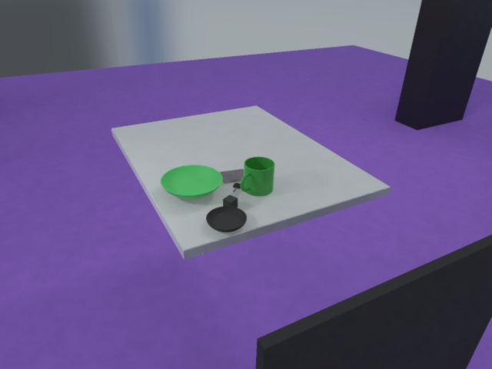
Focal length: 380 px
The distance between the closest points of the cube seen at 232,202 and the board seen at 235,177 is 107 millimetres.
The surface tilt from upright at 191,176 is 55 deg.
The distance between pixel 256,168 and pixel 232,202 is 170 millimetres.
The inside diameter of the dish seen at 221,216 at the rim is 99 millimetres.
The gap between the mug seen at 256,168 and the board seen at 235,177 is 11 millimetres.
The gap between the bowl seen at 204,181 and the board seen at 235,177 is 26 millimetres.
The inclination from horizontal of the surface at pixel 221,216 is 2 deg.
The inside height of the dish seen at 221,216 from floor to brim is 13 millimetres.
